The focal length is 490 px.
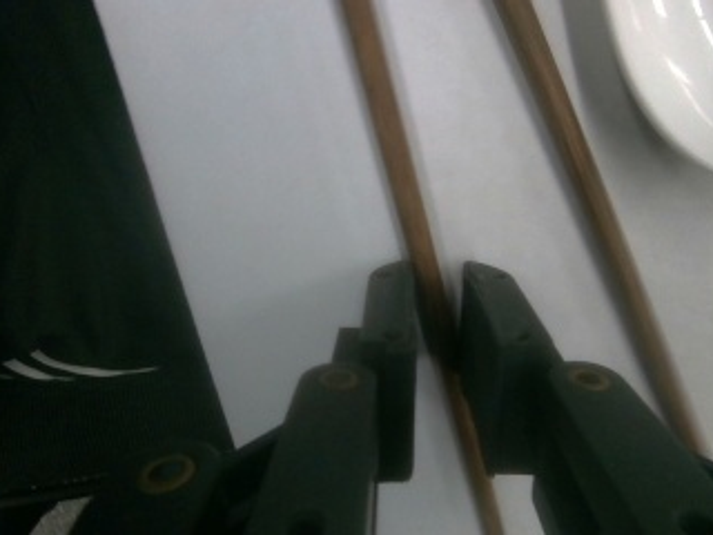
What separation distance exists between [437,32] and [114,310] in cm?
15.1

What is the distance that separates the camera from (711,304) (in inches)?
4.10

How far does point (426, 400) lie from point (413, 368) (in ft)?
0.152

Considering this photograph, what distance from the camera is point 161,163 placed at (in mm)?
106

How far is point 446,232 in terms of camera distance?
0.345 ft

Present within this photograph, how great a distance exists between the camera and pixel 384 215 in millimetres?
105

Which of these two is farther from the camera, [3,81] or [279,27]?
[3,81]

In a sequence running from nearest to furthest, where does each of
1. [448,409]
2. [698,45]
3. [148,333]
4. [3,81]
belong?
[698,45]
[448,409]
[3,81]
[148,333]

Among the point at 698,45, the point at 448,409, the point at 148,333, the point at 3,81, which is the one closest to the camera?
the point at 698,45

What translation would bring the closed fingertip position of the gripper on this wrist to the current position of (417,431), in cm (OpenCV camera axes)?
(-0.3, 3.2, 0.3)

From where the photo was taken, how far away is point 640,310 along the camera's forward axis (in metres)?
0.102

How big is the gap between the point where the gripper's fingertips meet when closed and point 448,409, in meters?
0.027

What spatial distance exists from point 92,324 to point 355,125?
14.1 cm

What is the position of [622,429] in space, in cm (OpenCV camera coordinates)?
(3.0, 1.8, 5.1)

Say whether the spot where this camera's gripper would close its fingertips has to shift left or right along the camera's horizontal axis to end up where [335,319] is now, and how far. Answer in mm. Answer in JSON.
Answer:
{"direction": "left", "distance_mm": 22}

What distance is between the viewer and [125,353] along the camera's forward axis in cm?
19.8

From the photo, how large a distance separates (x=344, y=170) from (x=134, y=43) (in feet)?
0.162

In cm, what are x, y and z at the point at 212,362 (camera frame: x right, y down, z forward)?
(-3.3, 2.2, 11.5)

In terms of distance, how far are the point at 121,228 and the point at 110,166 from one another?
2.1 centimetres

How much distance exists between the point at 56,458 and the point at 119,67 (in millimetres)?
236

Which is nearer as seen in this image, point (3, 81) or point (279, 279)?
point (279, 279)

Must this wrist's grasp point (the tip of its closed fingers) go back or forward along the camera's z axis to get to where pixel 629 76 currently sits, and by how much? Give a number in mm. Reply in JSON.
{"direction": "back", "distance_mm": 26}

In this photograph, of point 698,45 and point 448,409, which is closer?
point 698,45

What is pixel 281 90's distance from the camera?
10.2 centimetres

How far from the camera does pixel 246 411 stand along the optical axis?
4.58 inches

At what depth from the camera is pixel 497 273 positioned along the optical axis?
86 millimetres

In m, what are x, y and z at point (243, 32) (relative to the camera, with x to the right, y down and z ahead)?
(-0.023, -0.048, 0.100)
